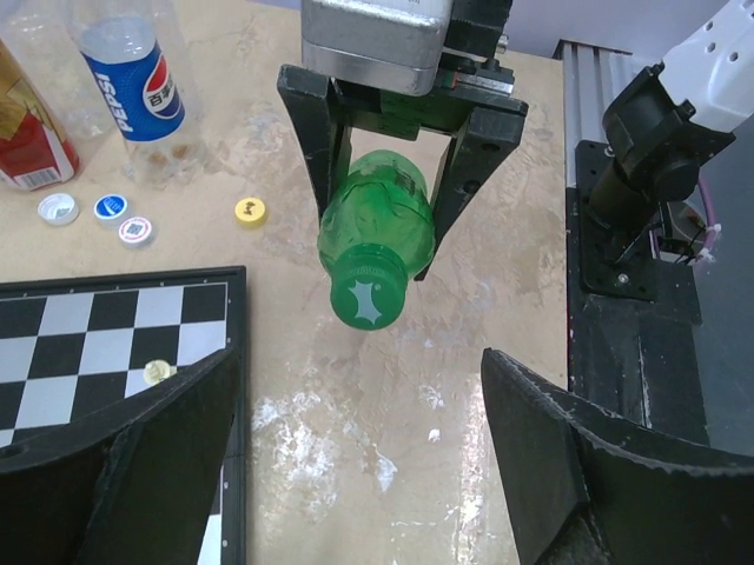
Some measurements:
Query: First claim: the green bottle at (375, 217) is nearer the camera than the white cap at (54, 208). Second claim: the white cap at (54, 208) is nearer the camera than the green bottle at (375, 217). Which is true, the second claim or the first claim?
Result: the first claim
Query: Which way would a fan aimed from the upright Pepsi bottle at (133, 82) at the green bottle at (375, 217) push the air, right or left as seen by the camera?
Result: right
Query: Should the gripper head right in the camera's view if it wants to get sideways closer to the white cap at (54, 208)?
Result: no
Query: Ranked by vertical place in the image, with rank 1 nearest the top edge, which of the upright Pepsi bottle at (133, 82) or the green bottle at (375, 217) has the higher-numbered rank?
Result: the green bottle
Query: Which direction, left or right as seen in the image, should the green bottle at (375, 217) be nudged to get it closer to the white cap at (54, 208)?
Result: left
